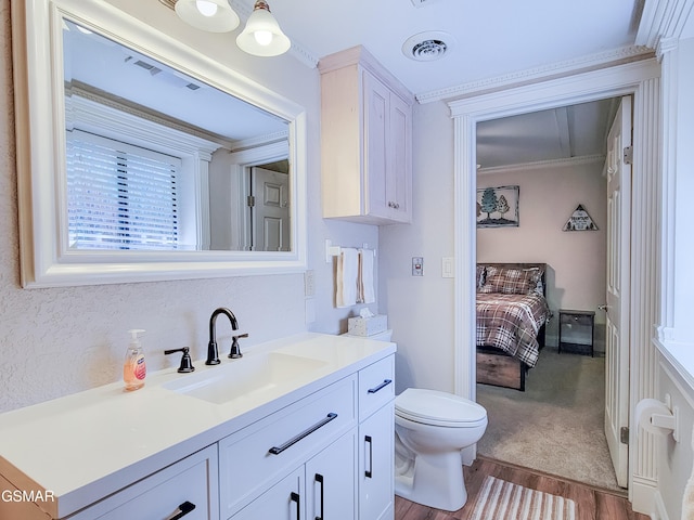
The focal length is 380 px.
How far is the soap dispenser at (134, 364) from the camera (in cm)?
110.3
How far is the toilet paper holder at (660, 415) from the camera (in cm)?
148.4
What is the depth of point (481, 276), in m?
5.227
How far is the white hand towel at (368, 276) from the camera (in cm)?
228.8
